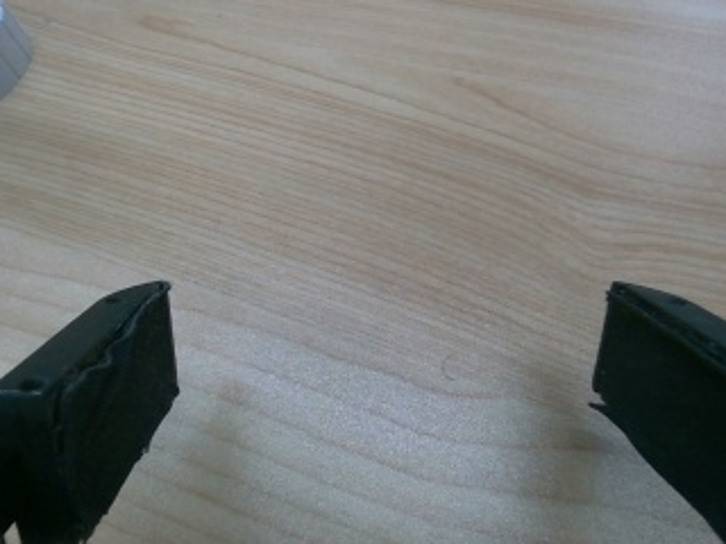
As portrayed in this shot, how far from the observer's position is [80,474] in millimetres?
61

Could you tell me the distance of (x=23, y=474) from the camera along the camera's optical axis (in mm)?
58

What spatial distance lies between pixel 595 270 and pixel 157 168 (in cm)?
12.4

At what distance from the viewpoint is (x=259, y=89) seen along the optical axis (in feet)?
0.518

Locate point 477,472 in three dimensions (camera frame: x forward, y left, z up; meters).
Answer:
(0.104, -0.024, -0.042)

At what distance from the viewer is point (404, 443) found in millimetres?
106

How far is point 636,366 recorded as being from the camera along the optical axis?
82mm

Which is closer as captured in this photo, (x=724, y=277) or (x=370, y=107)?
(x=724, y=277)

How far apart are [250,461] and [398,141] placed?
0.316ft

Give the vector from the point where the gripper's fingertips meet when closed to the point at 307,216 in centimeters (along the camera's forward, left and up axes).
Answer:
(2.1, 1.9, 2.4)

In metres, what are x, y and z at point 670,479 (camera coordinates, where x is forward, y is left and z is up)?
(0.077, -0.047, -0.032)

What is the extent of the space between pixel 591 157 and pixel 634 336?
7.8 centimetres

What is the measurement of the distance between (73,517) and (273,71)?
141 millimetres

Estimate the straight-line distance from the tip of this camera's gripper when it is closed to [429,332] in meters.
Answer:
0.015

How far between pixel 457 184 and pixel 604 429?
0.233 ft

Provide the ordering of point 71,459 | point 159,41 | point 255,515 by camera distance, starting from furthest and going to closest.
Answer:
point 159,41, point 255,515, point 71,459

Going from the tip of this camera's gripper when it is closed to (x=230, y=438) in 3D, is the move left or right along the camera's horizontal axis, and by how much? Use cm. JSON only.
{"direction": "left", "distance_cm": 3.3}

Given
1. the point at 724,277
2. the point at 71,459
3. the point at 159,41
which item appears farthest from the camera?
the point at 159,41

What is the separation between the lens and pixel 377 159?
143 millimetres

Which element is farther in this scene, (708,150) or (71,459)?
(708,150)

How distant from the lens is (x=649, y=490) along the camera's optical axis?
0.336ft

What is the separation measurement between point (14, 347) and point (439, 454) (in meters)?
0.104

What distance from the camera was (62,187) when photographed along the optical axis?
0.459 feet

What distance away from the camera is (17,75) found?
16.1 centimetres

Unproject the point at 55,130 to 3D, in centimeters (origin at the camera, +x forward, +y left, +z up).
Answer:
(15.1, 9.7, 4.5)

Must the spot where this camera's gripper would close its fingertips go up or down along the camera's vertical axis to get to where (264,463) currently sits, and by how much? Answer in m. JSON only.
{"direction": "down", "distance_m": 0.032}

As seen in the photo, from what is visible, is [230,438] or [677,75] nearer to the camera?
[230,438]
